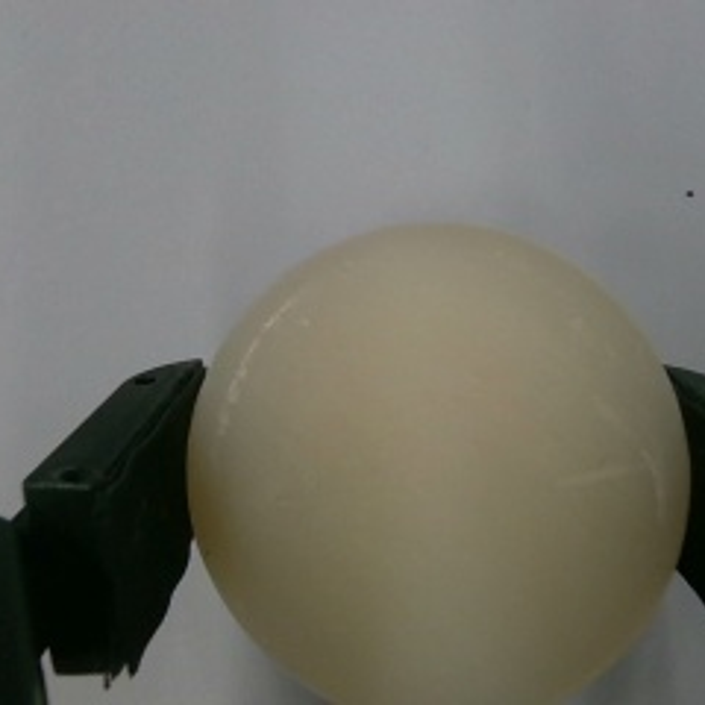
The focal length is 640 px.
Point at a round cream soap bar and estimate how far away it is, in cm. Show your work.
Position in the image: (439, 445)
Edge pixels: (189, 465), (685, 465)
Apparent span = 685 - 189 = 496 px
Real span: about 5.5 cm
Distance from the camera = focal length * real span / apparent span = 640 * 5.5 / 496 = 7.1 cm
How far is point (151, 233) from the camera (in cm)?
12.2
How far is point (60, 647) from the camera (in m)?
0.07
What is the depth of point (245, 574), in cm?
6.9
